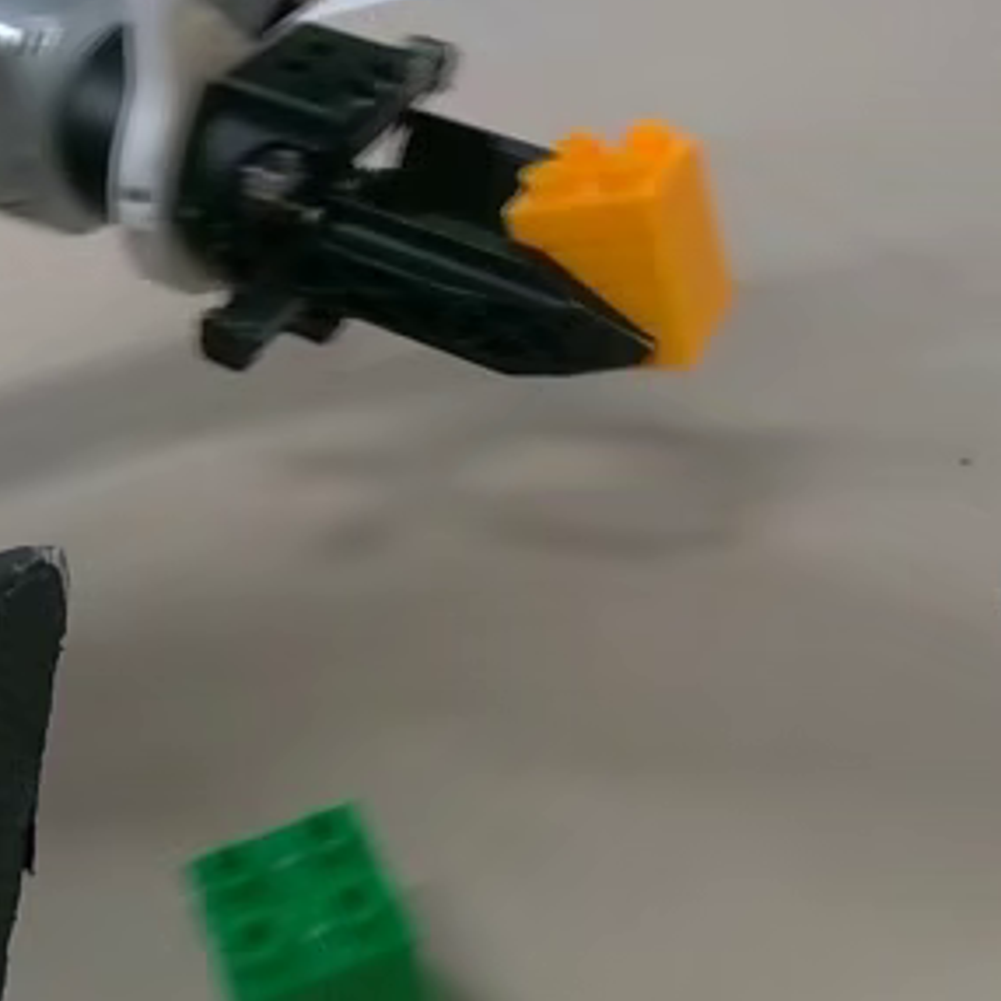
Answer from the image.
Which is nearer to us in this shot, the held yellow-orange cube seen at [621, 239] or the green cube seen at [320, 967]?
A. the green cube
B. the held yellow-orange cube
A. the green cube
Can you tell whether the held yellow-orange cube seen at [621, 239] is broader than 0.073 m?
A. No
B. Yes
A. No
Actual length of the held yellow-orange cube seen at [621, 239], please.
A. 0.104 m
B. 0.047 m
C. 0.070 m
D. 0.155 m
B. 0.047 m
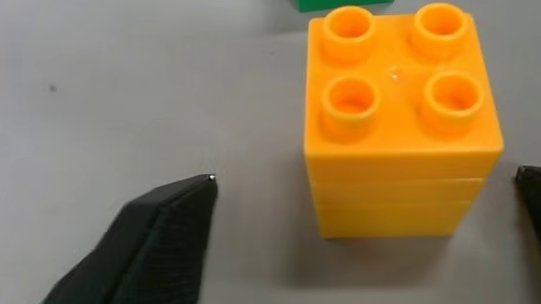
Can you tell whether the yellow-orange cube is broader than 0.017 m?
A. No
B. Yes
B. Yes
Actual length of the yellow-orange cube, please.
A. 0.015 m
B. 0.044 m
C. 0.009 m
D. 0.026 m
B. 0.044 m
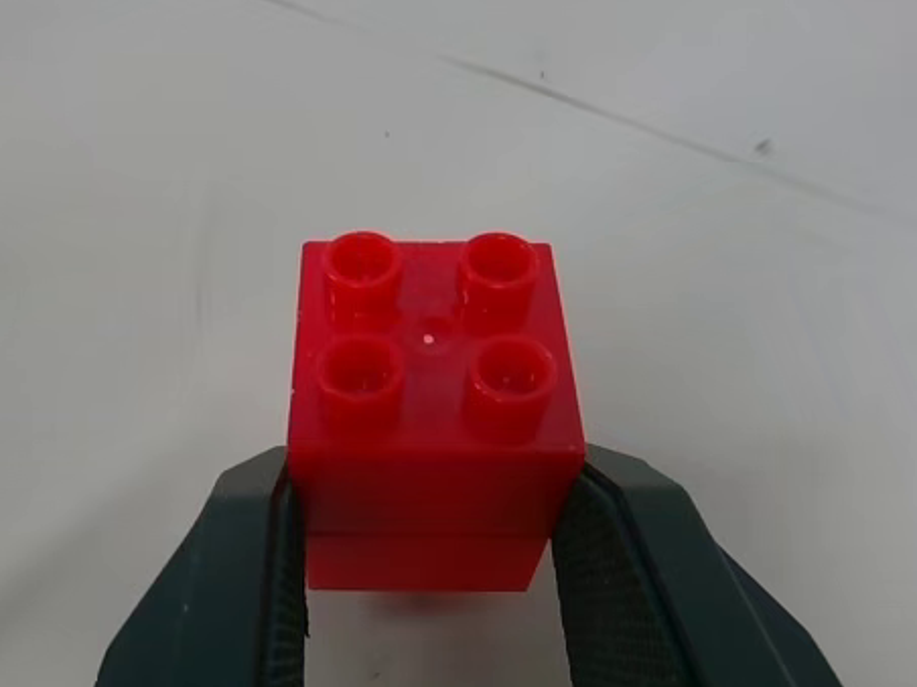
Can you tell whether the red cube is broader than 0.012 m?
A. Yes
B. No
A. Yes
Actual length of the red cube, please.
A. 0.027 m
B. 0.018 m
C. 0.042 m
C. 0.042 m
